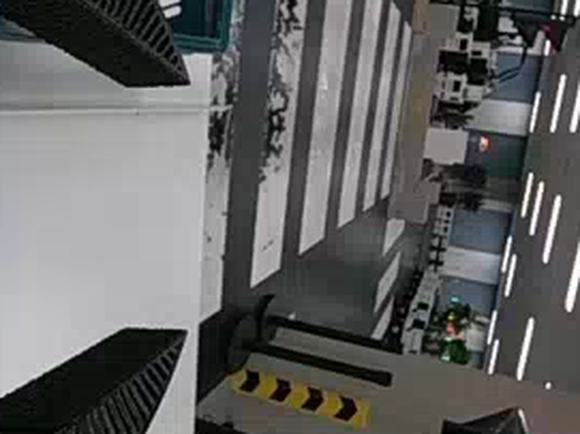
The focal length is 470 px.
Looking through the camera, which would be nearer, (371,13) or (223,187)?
(223,187)

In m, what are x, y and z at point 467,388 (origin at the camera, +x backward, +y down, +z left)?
(-2.759, 1.061, -1.098)

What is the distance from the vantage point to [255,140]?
2.469 metres

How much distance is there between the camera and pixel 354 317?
5712mm

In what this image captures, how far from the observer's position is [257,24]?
2.259 metres

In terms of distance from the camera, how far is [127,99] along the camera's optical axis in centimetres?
51.2

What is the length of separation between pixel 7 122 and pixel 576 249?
6913 millimetres

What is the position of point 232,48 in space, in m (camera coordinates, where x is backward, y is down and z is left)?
(-2.086, -0.749, 0.247)

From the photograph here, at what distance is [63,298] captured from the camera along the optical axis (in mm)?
495

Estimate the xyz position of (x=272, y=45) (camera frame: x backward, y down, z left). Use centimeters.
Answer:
(-243.5, -89.5, 8.1)

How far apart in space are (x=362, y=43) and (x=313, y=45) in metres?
1.159

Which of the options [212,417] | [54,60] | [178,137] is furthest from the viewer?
[212,417]

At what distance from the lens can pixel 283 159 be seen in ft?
9.319

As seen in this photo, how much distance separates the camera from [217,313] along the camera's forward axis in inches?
95.80

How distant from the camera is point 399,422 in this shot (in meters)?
2.428

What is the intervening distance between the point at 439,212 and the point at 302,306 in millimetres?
10673

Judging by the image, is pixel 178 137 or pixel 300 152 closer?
pixel 178 137

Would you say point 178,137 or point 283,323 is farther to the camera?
point 283,323

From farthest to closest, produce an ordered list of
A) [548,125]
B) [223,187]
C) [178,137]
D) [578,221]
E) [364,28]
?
[548,125] > [578,221] > [364,28] > [223,187] > [178,137]

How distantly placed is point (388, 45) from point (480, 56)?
16.507 feet

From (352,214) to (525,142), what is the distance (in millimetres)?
9801

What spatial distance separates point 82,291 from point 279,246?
2.518 m

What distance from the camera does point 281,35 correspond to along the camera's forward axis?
8.182ft
